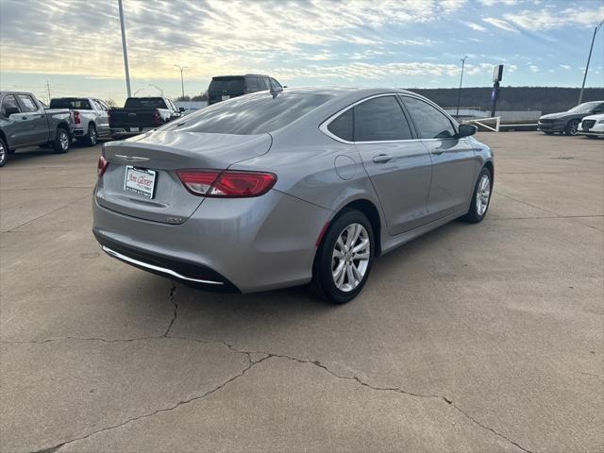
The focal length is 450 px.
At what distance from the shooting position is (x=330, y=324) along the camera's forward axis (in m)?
3.33

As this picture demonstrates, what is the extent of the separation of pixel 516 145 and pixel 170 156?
679 inches

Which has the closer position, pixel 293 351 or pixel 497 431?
pixel 497 431

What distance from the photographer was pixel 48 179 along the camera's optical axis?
9.63 metres

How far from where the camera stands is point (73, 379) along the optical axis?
2666 millimetres

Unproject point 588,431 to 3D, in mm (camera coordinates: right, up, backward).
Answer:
(1430, -1025, -2266)

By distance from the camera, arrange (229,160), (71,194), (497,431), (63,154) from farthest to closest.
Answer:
(63,154) → (71,194) → (229,160) → (497,431)

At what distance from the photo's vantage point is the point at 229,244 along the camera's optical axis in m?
2.78

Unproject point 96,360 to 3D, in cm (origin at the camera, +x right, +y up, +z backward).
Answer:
(-129, -85, -285)

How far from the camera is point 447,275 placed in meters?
4.27

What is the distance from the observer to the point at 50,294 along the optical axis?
3.80 m

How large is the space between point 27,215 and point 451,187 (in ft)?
18.9

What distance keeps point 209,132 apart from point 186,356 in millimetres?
1629

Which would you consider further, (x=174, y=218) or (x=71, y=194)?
(x=71, y=194)

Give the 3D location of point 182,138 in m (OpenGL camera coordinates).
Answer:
(-0.86, 0.63, -3.27)

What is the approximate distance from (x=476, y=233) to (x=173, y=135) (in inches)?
152

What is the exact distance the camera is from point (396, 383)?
2.65 metres

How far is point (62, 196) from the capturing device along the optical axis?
7742 mm

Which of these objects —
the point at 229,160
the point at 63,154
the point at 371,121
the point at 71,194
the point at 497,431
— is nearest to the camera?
the point at 497,431

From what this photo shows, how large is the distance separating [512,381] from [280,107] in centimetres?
261

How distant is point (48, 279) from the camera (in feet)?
13.5

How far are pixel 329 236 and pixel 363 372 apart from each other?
99 cm

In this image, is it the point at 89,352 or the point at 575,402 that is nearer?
the point at 575,402
